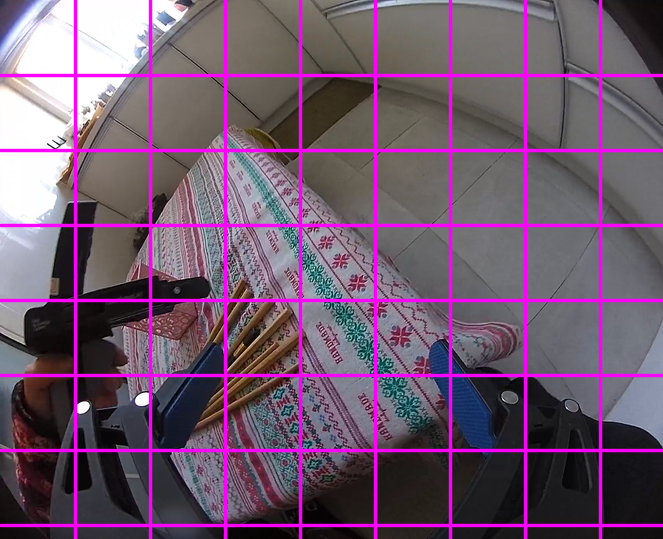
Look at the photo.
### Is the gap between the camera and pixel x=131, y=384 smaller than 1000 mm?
Yep

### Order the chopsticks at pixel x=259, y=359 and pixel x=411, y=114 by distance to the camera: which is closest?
The chopsticks at pixel x=259, y=359

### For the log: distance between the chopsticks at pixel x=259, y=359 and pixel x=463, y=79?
Around 690 mm

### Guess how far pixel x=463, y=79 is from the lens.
Around 405 mm

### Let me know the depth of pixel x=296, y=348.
Around 217 mm

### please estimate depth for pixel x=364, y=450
Around 151 mm

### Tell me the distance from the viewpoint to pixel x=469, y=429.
Around 65 mm

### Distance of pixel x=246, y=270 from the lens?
Around 297 mm

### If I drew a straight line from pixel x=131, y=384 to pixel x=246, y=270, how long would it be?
Around 460 mm

